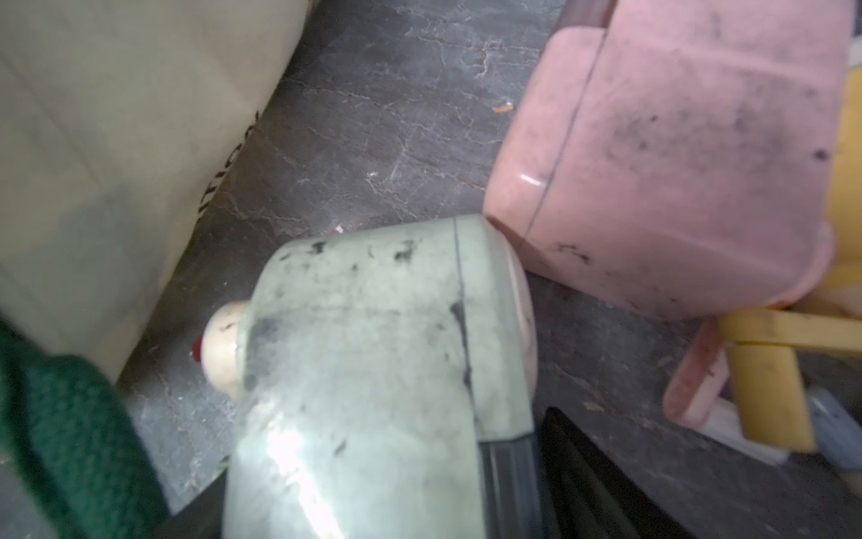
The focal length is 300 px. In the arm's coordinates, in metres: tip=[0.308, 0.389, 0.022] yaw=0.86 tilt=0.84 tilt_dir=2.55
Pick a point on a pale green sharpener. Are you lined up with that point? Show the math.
Pale green sharpener: pixel (374, 350)
Going straight down, the gripper lands at: (426, 436)
Offset right in the image ≈ -0.005 m
Offset up in the image ≈ 0.020 m
Image right, in the arm's axes = (cos(yaw), sin(yaw)) = (cos(0.86), sin(0.86)) = (0.652, 0.758)
Image up, in the arm's axes = (-sin(yaw), cos(yaw)) = (-0.758, 0.652)
Move = offset right × image right + offset up × image up = -0.005 × (0.652, 0.758) + 0.020 × (-0.758, 0.652) = (-0.018, 0.009) m
New position = tip + move = (0.308, 0.389) + (-0.018, 0.009) = (0.290, 0.398) m
Length of the move = √((-0.018)² + 0.009²) = 0.02012 m
Lined up (within 0.02 m)? 0.02012 ≥ 0.02, so no
